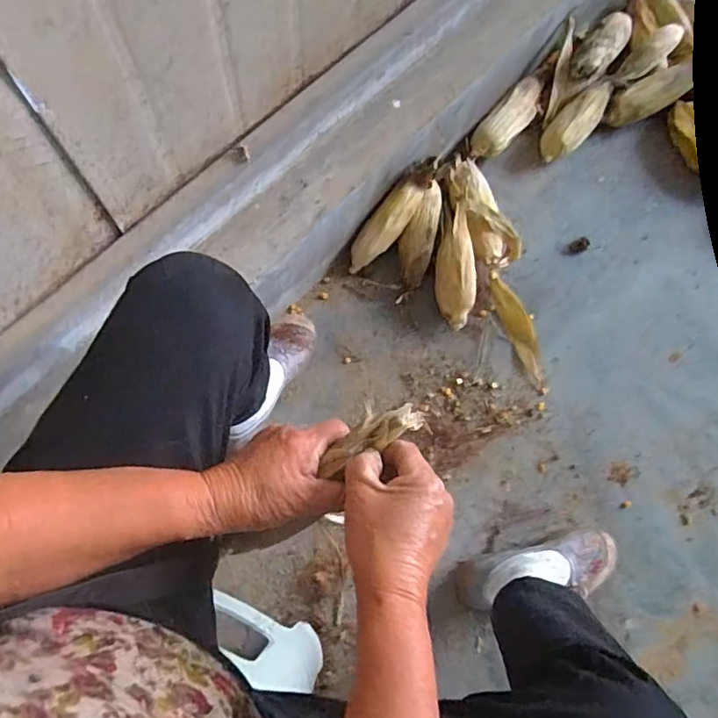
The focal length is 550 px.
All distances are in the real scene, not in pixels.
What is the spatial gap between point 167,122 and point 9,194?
0.164 meters

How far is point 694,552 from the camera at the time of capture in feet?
2.649

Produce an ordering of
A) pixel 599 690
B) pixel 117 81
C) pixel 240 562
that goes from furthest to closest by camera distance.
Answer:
pixel 240 562, pixel 117 81, pixel 599 690

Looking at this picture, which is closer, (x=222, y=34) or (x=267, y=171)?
(x=222, y=34)

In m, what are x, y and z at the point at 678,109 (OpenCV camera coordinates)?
(0.536, -0.419, 0.923)

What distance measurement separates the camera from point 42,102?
42.9 cm

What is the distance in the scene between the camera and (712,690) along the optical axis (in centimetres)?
77.9

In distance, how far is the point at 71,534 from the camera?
32.5 centimetres

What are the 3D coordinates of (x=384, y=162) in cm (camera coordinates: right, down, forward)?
(3.5, -26.8, 75.1)

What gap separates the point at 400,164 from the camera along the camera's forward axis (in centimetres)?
78.9

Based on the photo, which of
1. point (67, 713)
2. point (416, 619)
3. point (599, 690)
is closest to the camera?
point (67, 713)

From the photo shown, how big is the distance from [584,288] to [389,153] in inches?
15.62

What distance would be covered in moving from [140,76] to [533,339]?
0.648m

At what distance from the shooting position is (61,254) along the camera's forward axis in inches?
22.20

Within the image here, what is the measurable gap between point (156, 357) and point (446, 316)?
53.9 centimetres

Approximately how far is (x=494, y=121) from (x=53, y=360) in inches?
28.92

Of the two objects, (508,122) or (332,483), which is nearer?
(332,483)

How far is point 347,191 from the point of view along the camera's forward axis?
2.382 ft

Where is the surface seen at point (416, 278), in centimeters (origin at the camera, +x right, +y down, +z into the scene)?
(9.0, -12.6, 85.9)

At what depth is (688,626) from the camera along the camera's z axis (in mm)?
793

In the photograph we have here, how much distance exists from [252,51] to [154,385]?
1.191 ft

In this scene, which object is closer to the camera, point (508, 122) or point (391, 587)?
point (391, 587)

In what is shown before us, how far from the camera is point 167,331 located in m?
0.397
